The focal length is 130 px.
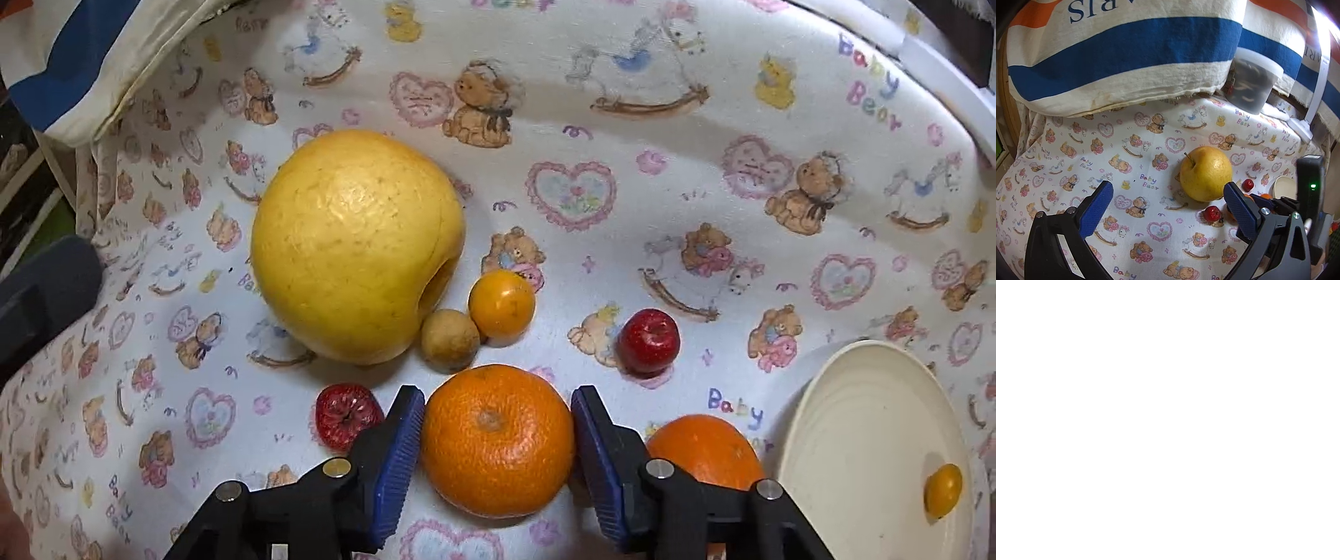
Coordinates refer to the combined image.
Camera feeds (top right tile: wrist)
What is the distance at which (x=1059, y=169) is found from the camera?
0.699 ft

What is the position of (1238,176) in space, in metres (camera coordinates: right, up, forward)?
(0.158, -0.073, 0.255)

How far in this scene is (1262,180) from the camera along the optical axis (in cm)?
25.7

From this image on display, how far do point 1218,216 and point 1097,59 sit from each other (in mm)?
278

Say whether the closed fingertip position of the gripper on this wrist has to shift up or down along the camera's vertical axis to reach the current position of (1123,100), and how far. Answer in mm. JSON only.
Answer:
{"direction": "up", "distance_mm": 88}

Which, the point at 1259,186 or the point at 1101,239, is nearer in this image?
the point at 1101,239

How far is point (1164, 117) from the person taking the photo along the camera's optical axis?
210 millimetres

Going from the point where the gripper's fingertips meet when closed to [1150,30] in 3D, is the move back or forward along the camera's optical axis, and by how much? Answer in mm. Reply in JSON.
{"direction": "back", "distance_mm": 21}

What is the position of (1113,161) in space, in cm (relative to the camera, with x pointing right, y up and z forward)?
(-10.5, -3.5, 24.2)

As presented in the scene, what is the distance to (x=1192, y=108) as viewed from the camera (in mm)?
195

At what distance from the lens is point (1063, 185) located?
0.18m

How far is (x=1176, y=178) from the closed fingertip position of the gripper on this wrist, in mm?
118

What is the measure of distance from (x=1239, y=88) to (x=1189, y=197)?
0.21 m

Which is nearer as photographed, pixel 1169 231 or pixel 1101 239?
pixel 1101 239

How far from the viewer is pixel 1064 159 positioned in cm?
22.9

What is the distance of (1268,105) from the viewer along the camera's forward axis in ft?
0.75

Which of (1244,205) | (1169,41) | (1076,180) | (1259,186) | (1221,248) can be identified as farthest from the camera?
(1259,186)

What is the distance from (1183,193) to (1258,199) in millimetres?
137

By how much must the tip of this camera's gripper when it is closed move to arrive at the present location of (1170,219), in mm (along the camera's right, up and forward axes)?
(5, -81, 49)

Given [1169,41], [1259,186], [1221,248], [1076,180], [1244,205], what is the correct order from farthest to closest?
1. [1259,186]
2. [1076,180]
3. [1221,248]
4. [1169,41]
5. [1244,205]

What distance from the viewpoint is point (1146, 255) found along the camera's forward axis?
127 mm

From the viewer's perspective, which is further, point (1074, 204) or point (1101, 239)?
point (1074, 204)

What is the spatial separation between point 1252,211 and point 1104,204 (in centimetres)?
10.7

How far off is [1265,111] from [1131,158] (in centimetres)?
29.7

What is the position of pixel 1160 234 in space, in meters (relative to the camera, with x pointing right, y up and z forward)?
(-0.010, -0.130, 0.157)

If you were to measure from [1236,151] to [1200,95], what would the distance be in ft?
0.42

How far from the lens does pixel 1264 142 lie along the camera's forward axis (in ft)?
0.70
